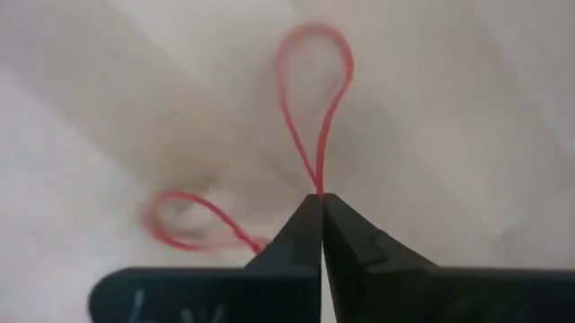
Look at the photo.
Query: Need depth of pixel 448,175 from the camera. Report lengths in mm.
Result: Approximately 121mm.
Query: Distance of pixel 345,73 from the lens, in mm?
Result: Estimated at 106mm.
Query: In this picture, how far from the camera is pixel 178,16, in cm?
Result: The camera is 10cm from pixel 178,16.
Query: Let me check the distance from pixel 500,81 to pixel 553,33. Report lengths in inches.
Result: It comes to 1in.
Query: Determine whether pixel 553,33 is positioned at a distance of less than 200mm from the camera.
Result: Yes.
